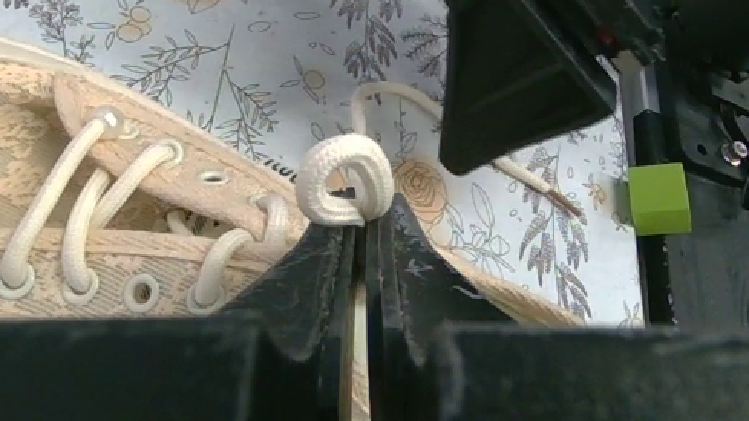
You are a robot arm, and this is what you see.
Jaw opening for the small lime-green cube at <659, 186> in inches? Format: JSON -> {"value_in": 1.0}
